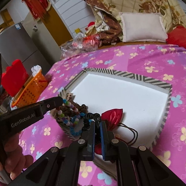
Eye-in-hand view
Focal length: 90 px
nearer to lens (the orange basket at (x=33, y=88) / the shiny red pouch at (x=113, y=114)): the shiny red pouch
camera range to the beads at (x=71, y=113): 24.3 centimeters
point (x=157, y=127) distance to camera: 13.4 centimeters
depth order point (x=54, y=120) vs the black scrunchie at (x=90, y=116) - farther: point (x=54, y=120)
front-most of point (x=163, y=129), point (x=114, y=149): point (x=114, y=149)
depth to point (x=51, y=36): 112.5 centimeters
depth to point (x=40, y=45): 133.5 centimeters
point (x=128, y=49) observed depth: 40.9 centimeters
